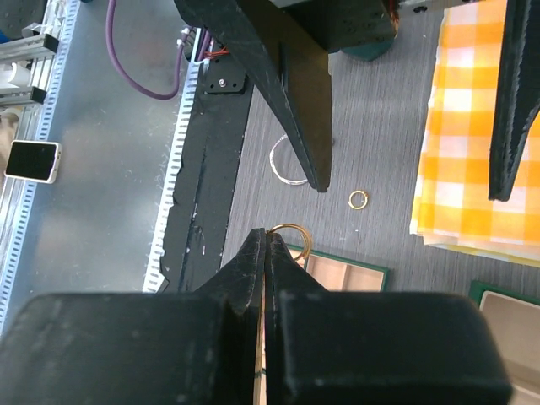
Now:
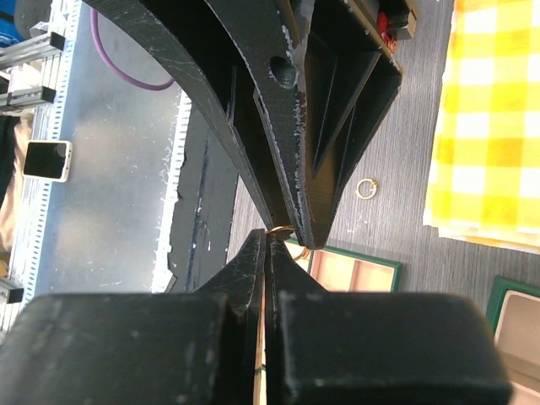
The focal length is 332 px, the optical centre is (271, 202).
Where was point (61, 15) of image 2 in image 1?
[55, 18]
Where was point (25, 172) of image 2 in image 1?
[8, 172]
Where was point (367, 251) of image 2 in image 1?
[358, 257]
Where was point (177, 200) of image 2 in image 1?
[172, 205]
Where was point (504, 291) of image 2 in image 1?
[482, 292]
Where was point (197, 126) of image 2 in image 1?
[196, 135]
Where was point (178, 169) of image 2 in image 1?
[174, 175]
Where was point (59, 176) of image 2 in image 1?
[46, 178]
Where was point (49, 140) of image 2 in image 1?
[36, 141]
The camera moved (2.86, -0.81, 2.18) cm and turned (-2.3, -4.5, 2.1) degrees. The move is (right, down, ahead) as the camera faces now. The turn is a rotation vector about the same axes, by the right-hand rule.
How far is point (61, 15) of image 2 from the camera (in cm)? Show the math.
In image 1: (55, 18)
Lens distortion: small
Corrected for the turn = (55, 18) rotated by (2.3, 4.5, -2.1) degrees = (80, 17)
Disparity in x = 80 - 61 = 19 px
Pixels from centre = 80 - 271 = -191 px
Depth = (focal length × move right - pixels from centre × move ahead) / disparity = (332 × 2.86 - (-191) × 2.18) / 19 = (949.52 - (-416.38)) / 19 = 1365.9 / 19 = 71.9 cm
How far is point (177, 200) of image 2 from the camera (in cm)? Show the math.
In image 1: (172, 205)
Lens distortion: small
Corrected for the turn = (172, 205) rotated by (2.3, 4.5, -2.1) degrees = (200, 195)
Disparity in x = 200 - 177 = 23 px
Pixels from centre = 200 - 271 = -71 px
Depth = (focal length × move right - pixels from centre × move ahead) / disparity = (332 × 2.86 - (-71) × 2.18) / 23 = (949.52 - (-154.78)) / 23 = 1104.3 / 23 = 48.0 cm
